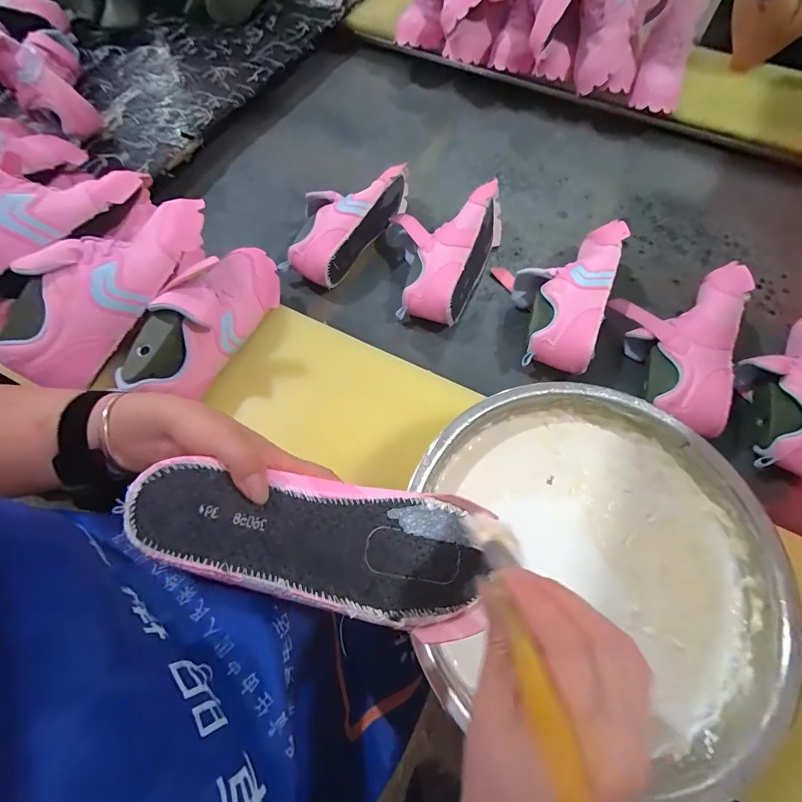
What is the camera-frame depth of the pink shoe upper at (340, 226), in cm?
63.3
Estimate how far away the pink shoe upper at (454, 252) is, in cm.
60.8
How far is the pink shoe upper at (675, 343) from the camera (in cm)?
55.4
